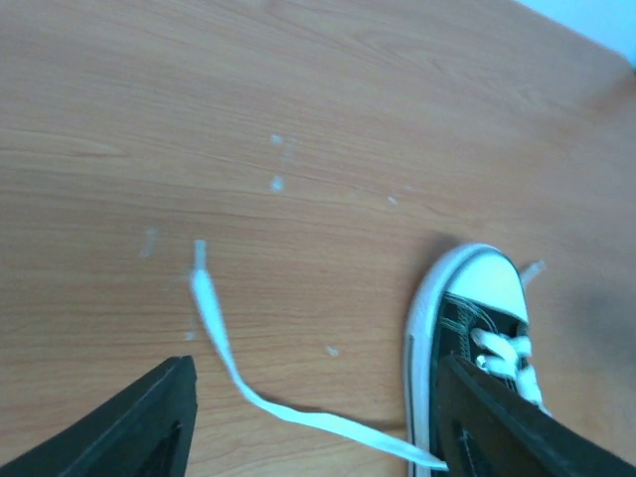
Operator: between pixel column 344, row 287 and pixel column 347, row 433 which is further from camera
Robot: pixel column 344, row 287
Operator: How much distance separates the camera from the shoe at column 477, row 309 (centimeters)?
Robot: 26.5cm
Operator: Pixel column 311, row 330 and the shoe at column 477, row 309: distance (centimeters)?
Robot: 11.5cm
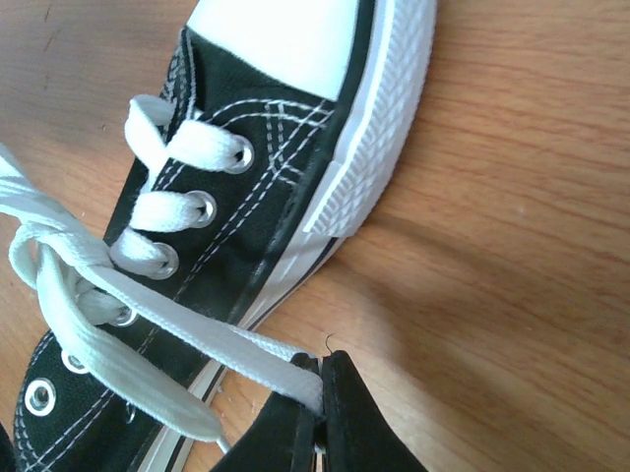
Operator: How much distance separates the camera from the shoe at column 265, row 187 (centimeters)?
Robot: 9.9cm
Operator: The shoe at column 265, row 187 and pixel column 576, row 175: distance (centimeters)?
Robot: 7.5cm
